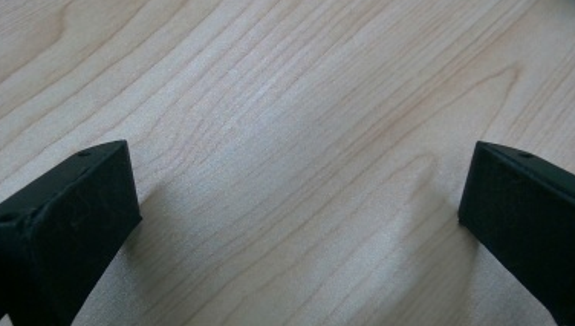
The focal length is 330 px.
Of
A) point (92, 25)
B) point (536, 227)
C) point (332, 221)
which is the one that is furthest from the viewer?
point (92, 25)

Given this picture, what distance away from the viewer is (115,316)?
0.272 feet

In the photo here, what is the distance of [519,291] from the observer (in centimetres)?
8.9

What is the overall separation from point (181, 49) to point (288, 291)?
0.088 metres

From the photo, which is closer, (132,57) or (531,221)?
(531,221)

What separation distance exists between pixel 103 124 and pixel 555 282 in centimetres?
12.2

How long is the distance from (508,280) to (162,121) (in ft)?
0.361

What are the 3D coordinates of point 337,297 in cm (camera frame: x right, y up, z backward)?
(1.3, -3.5, -8.7)

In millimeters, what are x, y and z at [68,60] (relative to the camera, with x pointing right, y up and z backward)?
(-76, 35, -112)

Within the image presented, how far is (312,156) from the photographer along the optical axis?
0.102 meters

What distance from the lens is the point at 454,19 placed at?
126mm

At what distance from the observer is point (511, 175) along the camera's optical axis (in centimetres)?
7.2

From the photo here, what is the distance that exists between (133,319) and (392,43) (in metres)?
0.119

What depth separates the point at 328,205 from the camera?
96 millimetres

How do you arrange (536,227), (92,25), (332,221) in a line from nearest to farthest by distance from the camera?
(536,227) < (332,221) < (92,25)

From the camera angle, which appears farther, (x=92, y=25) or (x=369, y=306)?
(x=92, y=25)

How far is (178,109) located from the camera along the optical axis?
107mm

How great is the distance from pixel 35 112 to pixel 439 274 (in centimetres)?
13.1

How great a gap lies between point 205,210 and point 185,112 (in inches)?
1.32

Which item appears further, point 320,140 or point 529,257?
point 320,140

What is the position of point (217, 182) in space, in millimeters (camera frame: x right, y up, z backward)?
(-21, -6, -98)

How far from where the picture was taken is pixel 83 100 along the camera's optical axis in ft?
0.349

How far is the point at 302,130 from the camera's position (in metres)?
0.106
